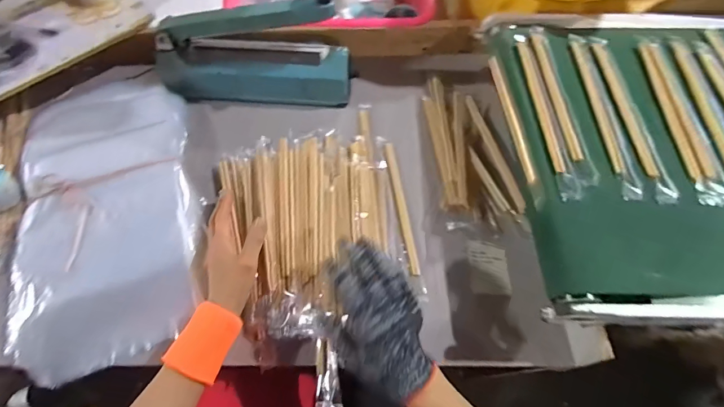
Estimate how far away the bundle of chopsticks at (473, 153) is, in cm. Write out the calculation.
Opposite edges: (436, 77), (468, 222)
True size ≈ 22.3 cm
Size in the image = √((468 - 436)² + (222 - 77)²) = 148 px
Focal length ≈ 390 px
Depth = focal length × true size / size in the image = 390 × 22.3 / 148 = 58.8 cm
